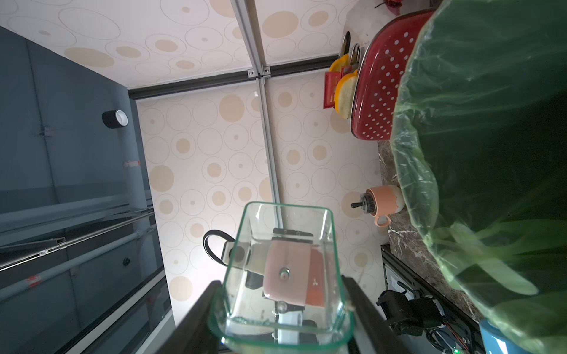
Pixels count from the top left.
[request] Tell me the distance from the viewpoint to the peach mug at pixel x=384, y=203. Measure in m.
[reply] 0.62
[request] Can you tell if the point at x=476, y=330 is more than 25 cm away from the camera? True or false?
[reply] True.
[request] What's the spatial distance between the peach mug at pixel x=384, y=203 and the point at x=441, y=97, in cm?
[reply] 49
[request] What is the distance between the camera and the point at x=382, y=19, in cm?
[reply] 33
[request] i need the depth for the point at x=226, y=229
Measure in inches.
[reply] 33
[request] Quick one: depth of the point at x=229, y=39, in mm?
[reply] 595
